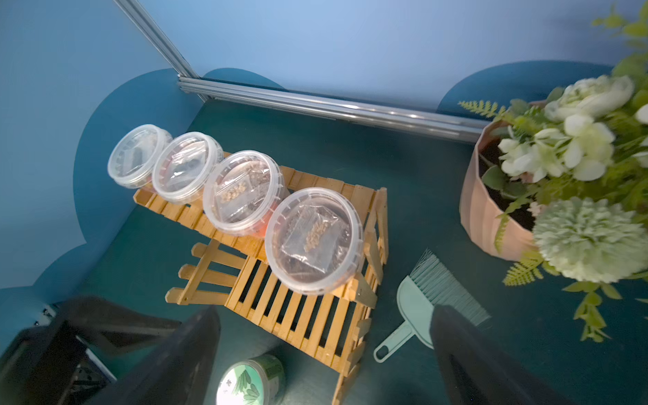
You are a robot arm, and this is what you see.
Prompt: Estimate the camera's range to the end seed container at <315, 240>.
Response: approximately 16.3 cm

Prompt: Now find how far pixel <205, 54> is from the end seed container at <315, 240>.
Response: approximately 71.8 cm

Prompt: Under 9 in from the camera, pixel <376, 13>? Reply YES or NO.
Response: NO

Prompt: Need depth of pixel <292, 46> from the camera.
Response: approximately 49.5 cm

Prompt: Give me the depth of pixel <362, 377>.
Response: approximately 41.5 cm

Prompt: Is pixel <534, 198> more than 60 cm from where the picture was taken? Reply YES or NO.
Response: NO

